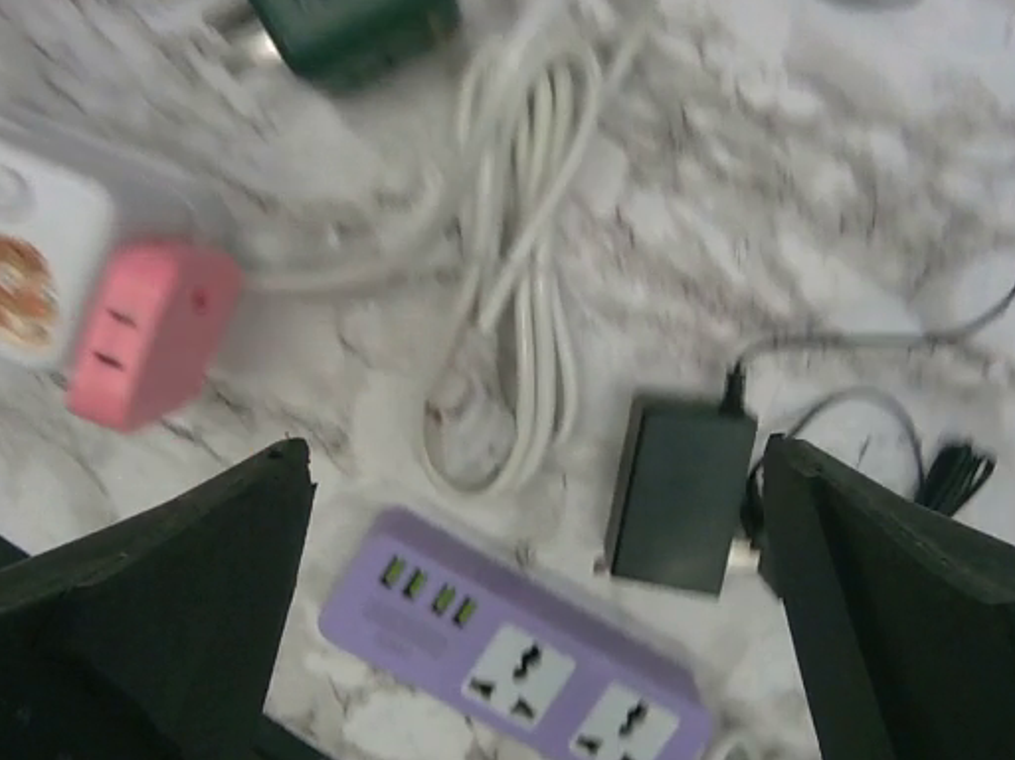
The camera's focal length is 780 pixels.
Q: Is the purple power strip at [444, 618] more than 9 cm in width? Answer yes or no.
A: no
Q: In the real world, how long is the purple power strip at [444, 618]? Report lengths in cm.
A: approx. 15.9 cm
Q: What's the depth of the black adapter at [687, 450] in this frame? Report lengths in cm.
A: approx. 29.1 cm
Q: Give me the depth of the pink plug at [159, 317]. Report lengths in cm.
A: approx. 21.8 cm
